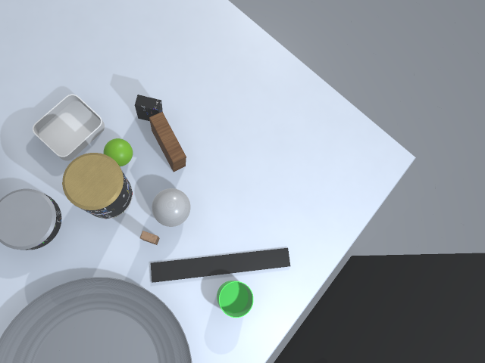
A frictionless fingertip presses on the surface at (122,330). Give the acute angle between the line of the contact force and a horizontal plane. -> 90 deg
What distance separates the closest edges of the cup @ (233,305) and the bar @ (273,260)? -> 10 millimetres
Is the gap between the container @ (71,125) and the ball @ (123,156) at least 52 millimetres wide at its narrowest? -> Nope
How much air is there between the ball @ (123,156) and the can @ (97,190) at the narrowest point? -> 5 millimetres
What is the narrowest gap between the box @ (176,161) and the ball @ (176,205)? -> 32 millimetres
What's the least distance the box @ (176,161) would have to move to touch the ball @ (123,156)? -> 41 millimetres
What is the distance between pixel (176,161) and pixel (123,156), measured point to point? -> 80 millimetres
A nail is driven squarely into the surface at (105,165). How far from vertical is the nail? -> 0 deg
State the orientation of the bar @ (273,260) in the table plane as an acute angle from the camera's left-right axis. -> 7 deg
